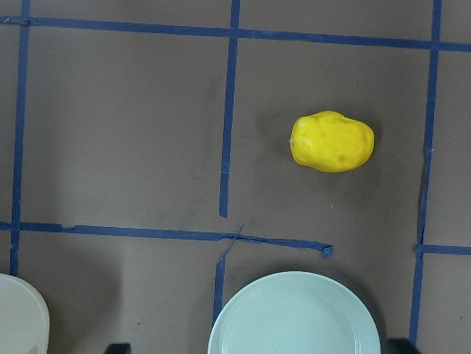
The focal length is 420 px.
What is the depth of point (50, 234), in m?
0.492
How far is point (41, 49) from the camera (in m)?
0.481
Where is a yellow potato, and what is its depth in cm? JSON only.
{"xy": [329, 142], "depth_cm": 43.6}
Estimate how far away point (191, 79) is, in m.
0.485
